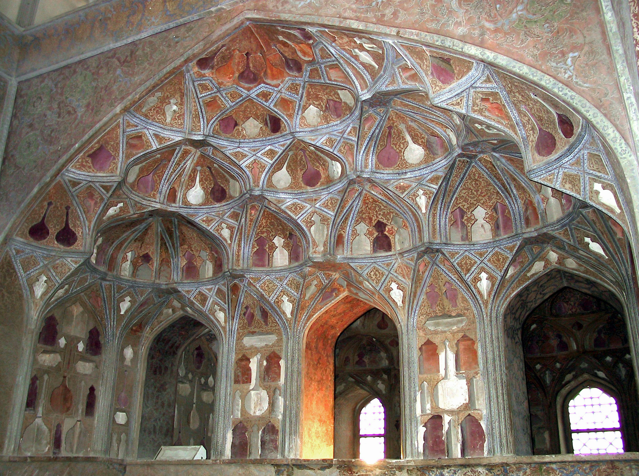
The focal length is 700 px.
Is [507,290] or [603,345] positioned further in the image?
[603,345]

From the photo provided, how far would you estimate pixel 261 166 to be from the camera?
461 inches

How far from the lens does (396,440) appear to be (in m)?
15.4

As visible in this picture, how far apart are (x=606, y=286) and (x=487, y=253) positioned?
179 centimetres

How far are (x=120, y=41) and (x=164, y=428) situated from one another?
7454mm

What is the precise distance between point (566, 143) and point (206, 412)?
1001 centimetres

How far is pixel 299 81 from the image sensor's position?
10.7 m

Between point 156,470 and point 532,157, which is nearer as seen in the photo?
point 532,157

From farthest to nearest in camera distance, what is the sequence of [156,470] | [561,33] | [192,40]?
[156,470]
[192,40]
[561,33]

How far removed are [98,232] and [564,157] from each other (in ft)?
24.5

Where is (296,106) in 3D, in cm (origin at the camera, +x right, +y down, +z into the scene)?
(-36, -208, 1105)

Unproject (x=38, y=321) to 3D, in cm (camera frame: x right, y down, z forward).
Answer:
(-452, 135, 1126)

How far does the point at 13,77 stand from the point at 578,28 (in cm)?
829

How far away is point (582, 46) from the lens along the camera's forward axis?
24.6 ft

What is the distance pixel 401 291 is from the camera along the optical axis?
37.9 ft

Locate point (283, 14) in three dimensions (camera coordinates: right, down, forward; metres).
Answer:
(-0.48, -2.97, 9.34)

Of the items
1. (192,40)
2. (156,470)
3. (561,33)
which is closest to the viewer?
(561,33)

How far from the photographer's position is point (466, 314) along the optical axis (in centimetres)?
1106

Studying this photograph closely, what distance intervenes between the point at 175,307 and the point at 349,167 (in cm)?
462

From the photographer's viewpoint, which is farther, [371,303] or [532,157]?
[371,303]

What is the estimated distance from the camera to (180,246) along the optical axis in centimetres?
1302

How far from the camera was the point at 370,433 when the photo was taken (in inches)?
627

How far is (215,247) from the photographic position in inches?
505
